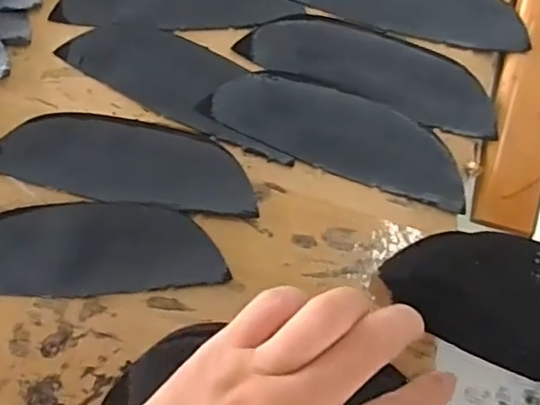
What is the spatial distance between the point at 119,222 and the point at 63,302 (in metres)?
0.05

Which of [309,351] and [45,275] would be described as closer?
[309,351]

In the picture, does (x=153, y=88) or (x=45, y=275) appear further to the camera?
(x=153, y=88)

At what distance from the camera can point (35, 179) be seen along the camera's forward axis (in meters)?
0.31

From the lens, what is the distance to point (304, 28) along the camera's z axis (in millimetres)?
341

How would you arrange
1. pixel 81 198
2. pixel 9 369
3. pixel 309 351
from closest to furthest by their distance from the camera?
pixel 309 351 < pixel 9 369 < pixel 81 198

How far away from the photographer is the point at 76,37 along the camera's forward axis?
1.119ft

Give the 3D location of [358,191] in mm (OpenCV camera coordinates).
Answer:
(47, -6, 313)

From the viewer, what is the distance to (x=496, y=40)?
0.34 meters

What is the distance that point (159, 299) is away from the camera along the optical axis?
29.2 cm

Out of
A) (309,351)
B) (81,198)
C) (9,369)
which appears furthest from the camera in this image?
(81,198)

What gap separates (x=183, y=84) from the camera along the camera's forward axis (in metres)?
0.33

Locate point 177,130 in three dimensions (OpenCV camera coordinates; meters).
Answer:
(-0.051, -0.039, 0.321)

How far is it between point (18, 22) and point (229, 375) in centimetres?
25.1

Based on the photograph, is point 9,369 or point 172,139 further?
point 172,139

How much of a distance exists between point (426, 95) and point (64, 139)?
0.20 m

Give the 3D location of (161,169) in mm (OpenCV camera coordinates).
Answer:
(-57, -17, 308)

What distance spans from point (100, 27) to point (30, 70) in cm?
4.8

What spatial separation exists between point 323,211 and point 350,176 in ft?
0.08

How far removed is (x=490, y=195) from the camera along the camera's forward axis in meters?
0.32

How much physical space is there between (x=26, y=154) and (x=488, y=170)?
0.817 feet

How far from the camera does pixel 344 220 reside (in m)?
0.31

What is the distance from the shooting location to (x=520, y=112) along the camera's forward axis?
0.33 meters
